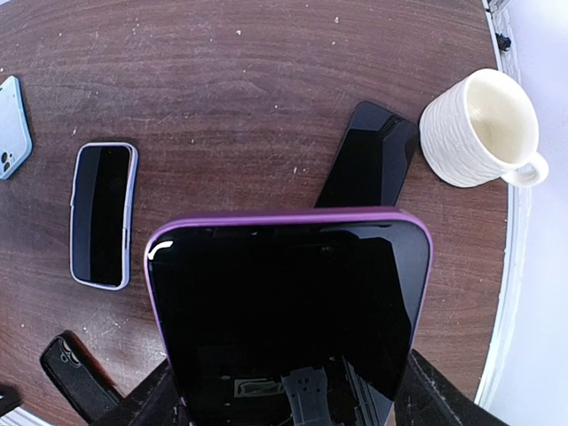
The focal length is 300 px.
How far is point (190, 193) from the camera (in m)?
0.282
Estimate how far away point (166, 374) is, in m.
0.072
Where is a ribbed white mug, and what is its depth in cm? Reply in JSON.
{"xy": [483, 129], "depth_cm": 27.8}
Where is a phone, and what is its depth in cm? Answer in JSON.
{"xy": [368, 169], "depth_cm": 27.8}
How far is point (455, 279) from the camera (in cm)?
27.8
